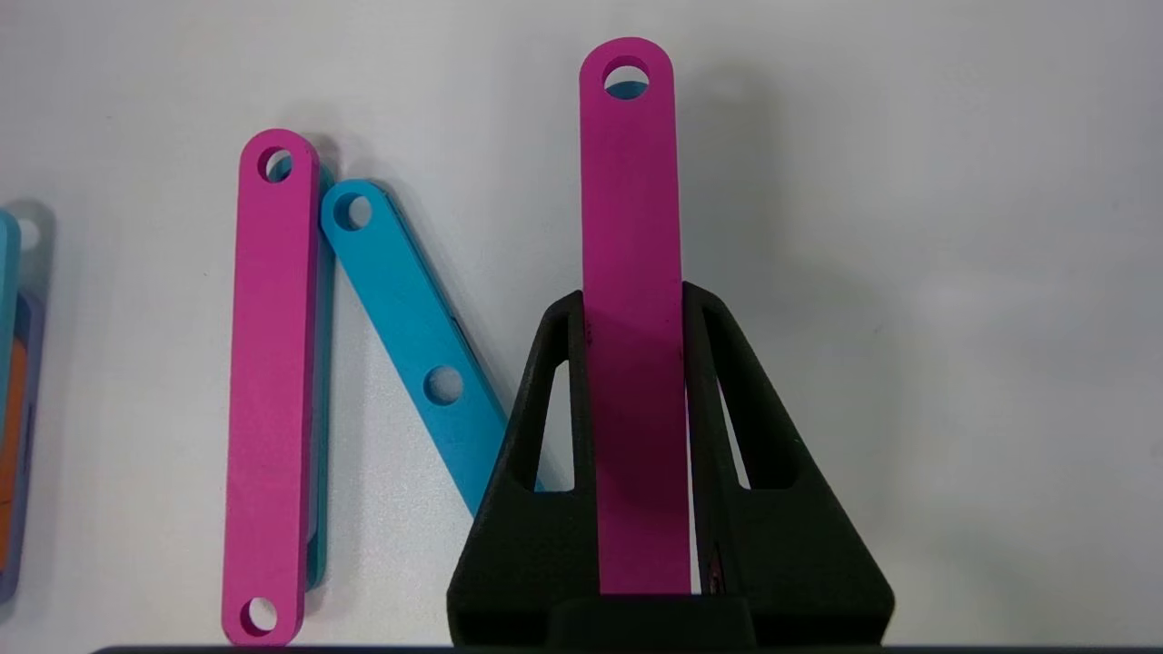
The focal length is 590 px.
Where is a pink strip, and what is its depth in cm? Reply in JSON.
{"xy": [631, 227], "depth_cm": 12.4}
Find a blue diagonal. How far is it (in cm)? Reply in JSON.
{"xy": [409, 336], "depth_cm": 14.9}
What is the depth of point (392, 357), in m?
0.149
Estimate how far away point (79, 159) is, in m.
0.166
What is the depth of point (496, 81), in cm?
16.0
